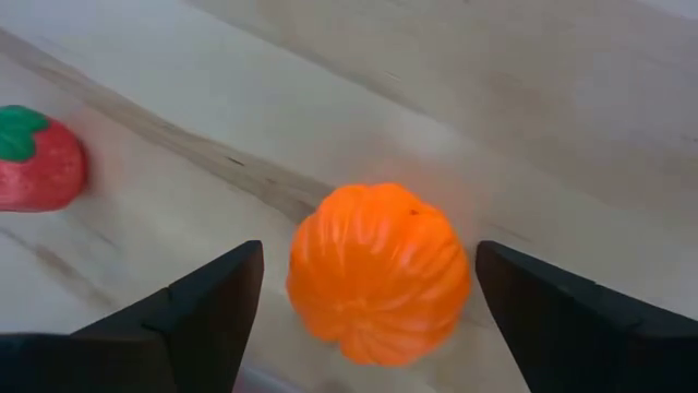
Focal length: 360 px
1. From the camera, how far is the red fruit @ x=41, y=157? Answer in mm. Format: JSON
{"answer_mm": 139}
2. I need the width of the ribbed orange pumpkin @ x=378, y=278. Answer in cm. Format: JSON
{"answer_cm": 5}
